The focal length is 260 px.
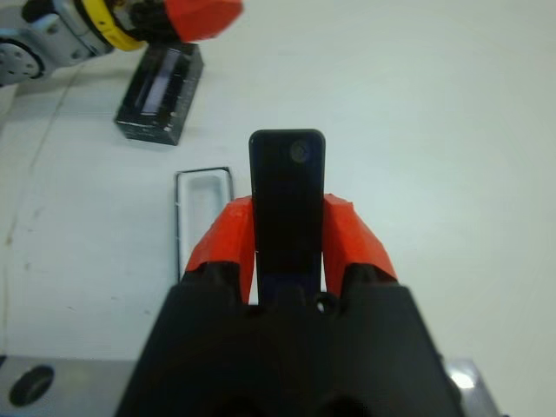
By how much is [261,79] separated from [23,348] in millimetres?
327

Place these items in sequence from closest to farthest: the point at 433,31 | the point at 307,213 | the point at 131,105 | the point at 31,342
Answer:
the point at 307,213, the point at 31,342, the point at 131,105, the point at 433,31

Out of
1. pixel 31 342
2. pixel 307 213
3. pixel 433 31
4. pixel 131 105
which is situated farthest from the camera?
pixel 433 31

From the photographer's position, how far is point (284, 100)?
27.8 cm

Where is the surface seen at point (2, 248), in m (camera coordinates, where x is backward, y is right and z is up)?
(-0.220, -0.249, -0.021)

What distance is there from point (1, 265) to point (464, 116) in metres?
0.47

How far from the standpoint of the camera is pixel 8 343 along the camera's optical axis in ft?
0.65

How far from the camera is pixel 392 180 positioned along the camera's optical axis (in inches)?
10.01

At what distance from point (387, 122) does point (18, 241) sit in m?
0.37

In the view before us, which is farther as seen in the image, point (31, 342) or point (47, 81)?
point (47, 81)

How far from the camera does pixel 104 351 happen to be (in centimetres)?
20.0

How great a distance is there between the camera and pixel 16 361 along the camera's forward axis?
0.633 ft

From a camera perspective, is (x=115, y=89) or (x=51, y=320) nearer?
(x=51, y=320)

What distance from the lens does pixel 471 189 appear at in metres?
0.25

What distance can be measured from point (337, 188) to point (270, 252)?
15.3 cm

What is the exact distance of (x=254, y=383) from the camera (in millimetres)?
44

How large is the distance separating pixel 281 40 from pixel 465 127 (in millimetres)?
230

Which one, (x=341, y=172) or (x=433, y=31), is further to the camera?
(x=433, y=31)

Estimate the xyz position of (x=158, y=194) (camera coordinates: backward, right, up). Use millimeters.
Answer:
(-241, -119, 29)

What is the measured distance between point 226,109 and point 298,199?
0.21 meters

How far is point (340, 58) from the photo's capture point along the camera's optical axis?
11.78 inches

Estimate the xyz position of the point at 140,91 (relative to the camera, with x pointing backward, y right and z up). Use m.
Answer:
(-0.244, -0.138, 0.126)

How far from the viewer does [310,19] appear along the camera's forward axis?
0.32 meters
